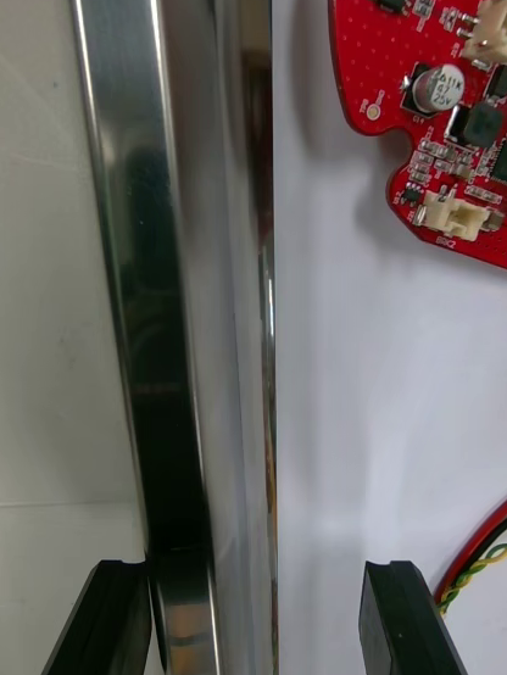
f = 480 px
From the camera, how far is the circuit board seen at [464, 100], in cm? Around 7.7 cm.
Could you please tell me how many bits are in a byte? Eight bits
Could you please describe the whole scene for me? A white surface fills the right side, with part of a red circuit board at the top and some colored wires near the lower right edge. Shiny metal strips run from top to bottom on the left, beside a pale area that looks like flooring. Two dark gripper fingers reach in from the bottom.
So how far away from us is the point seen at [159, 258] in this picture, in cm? Estimated at 6.5 cm.
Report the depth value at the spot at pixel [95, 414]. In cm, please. The spot at pixel [95, 414] sits about 10.7 cm away.
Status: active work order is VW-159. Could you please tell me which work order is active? VW-159
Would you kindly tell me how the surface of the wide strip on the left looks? It is smooth and shiny, with mirror-like reflections.
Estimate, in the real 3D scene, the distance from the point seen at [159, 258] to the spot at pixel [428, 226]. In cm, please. I'd say 4.7 cm.
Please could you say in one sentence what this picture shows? It shows a close view from above of a white work surface with a metal edge, some electronics and a gripper's fingertips.
